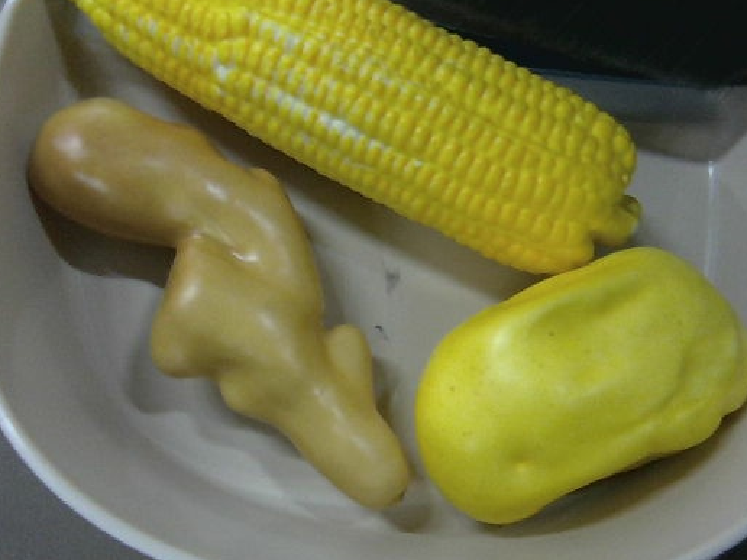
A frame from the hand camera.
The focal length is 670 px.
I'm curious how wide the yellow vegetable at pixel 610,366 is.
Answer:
Approximately 0.051 metres.
